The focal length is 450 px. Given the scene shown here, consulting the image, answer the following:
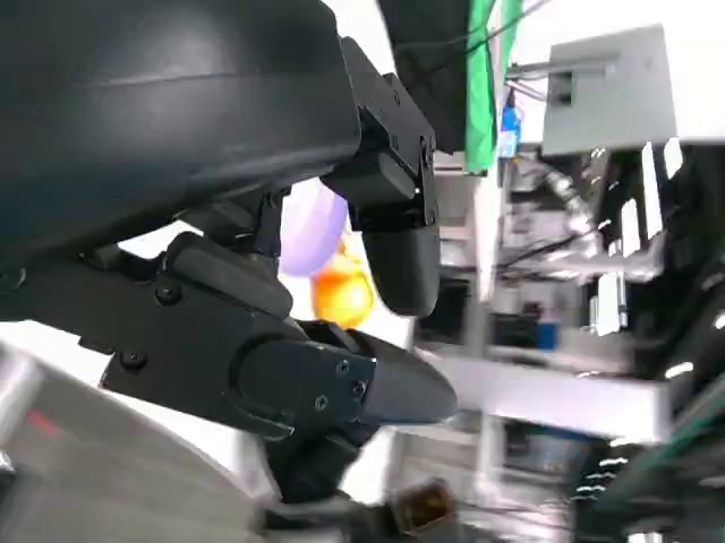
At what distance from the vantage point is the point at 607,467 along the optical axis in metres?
3.932

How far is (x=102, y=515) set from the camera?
919 mm

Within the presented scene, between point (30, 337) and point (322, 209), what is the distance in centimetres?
25.8

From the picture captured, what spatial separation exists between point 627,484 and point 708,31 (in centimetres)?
380.3

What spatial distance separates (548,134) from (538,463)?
11.784 ft

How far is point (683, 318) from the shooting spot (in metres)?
3.737

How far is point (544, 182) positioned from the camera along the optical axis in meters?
2.116

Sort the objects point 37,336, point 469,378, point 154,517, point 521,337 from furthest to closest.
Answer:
point 521,337, point 469,378, point 154,517, point 37,336

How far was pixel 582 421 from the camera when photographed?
2266 mm

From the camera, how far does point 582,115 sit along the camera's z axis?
1276 mm

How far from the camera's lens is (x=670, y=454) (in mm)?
3766

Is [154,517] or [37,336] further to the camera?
[154,517]

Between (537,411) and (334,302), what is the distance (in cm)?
227.6

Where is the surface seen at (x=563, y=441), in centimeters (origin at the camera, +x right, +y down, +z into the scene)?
(165.8, 144.2, 376.9)

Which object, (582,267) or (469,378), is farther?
(469,378)

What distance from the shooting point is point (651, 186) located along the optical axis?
150.67 inches

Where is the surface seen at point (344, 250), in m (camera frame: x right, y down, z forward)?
(-0.023, -0.022, 0.440)

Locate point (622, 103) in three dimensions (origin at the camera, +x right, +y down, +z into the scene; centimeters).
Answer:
(71.8, -48.3, 124.9)

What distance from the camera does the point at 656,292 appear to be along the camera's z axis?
4.092 meters

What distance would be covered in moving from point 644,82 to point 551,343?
2.532m

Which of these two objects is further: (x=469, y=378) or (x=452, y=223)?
(x=469, y=378)

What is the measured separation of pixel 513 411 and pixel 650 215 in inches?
98.50

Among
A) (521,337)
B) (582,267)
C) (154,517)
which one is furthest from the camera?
(521,337)
